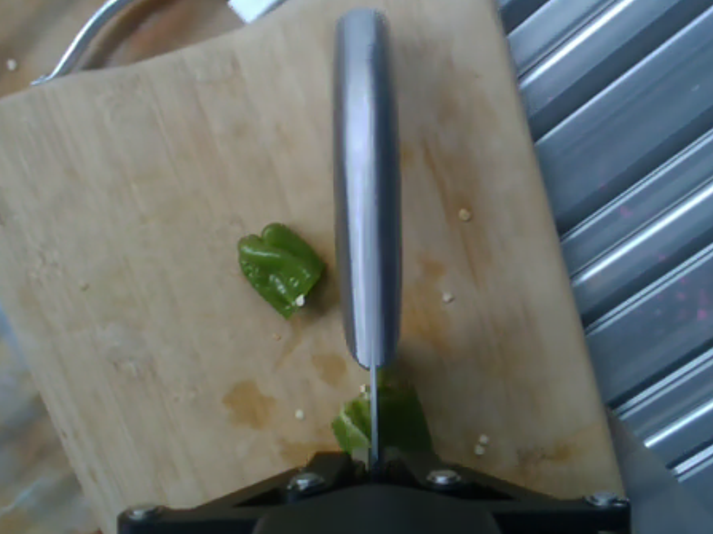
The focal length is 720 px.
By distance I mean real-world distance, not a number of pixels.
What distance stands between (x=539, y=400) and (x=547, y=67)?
0.134 metres

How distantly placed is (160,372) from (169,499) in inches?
2.50

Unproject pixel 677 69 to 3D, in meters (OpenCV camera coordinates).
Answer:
(0.122, -0.076, 0.271)

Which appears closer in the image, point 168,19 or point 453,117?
point 453,117

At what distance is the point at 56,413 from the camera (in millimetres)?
332

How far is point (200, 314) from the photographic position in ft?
1.011

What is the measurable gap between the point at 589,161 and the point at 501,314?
7.1cm

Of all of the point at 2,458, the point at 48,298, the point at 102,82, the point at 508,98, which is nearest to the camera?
the point at 508,98

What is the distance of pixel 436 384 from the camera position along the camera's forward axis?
0.985ft

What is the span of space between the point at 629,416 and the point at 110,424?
0.754 ft

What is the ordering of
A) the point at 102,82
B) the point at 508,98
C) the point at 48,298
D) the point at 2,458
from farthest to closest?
the point at 2,458 → the point at 48,298 → the point at 102,82 → the point at 508,98

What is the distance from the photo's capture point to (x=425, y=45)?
0.264 m

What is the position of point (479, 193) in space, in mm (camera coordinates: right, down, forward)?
(47, -28, 276)

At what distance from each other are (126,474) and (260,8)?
0.213 meters

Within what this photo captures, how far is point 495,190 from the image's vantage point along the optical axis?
0.901 feet

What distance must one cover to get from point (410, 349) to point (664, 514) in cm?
14.1

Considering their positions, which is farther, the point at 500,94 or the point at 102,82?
the point at 102,82

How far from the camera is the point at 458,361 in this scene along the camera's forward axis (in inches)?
11.66

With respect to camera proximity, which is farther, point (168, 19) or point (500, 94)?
point (168, 19)

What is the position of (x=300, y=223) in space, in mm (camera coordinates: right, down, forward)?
(-22, -17, 290)

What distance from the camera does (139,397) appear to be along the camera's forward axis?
32.4 centimetres

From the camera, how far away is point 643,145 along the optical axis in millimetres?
280

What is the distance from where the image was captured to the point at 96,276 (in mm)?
310
